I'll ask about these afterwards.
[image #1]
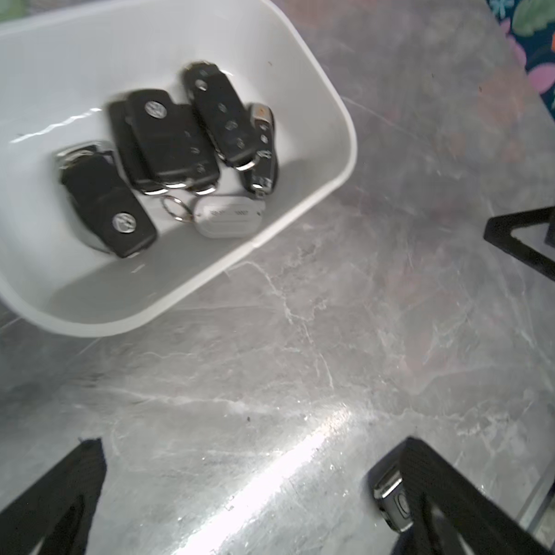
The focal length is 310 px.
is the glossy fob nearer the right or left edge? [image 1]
left
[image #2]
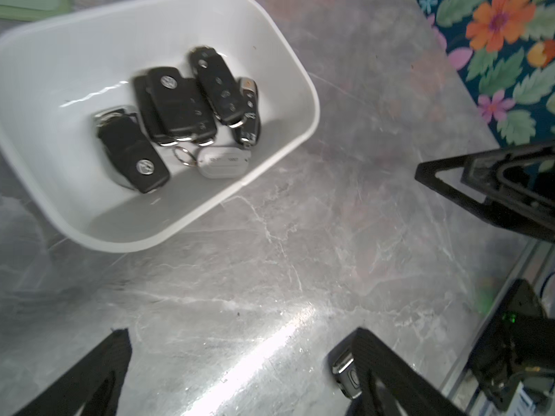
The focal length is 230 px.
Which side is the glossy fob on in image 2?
left
